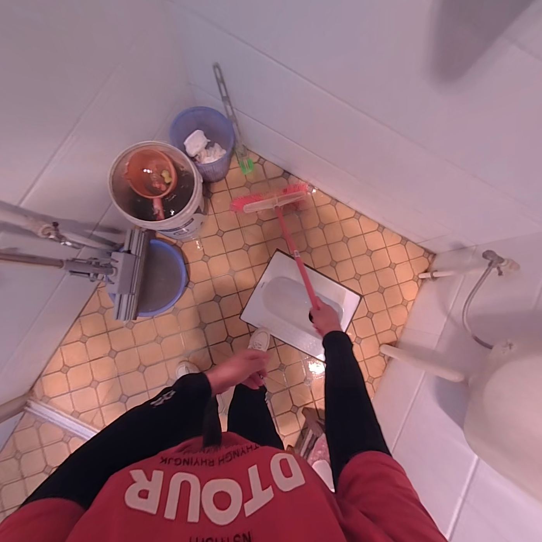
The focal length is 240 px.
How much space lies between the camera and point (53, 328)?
1039 millimetres

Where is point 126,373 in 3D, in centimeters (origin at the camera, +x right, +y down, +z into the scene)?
(-69.1, 48.8, 112.9)

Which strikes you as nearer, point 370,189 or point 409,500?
point 409,500

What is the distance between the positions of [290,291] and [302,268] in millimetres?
488

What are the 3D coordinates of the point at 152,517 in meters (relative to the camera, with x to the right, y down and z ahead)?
(-0.103, 0.215, 0.206)

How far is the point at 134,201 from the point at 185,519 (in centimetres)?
101.3

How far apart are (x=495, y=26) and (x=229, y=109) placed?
2.910 feet

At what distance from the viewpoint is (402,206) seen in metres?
1.181

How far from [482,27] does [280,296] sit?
1.077 m

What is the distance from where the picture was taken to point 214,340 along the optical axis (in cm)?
118.7

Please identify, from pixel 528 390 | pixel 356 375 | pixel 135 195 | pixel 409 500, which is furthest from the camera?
pixel 135 195

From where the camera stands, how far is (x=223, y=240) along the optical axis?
4.083 feet

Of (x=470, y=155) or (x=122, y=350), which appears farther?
(x=122, y=350)

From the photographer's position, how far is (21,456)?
112.7 centimetres

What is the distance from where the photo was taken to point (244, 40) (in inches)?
30.10

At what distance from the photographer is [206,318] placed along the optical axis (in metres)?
1.194

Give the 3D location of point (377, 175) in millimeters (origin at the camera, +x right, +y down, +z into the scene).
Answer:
(493, -444, 1100)

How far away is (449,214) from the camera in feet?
3.512

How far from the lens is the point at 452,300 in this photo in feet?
3.527

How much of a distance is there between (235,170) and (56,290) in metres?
0.966

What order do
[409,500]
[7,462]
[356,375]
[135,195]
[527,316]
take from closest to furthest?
[409,500], [356,375], [527,316], [135,195], [7,462]

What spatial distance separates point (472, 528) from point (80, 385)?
1.536 meters

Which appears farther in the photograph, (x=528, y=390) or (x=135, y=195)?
(x=135, y=195)
